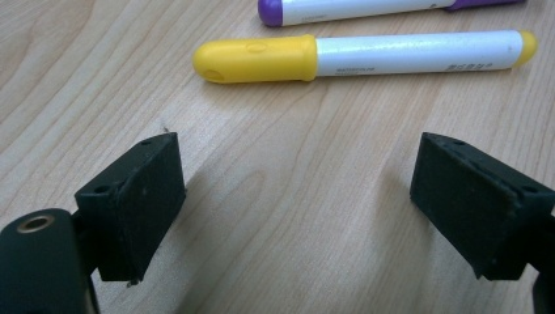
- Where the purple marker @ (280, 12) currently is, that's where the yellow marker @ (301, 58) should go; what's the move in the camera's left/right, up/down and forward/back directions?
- left by 0.3 inches, up by 1.0 inches and forward by 0.6 inches
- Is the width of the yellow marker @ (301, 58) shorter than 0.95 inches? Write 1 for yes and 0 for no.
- 1
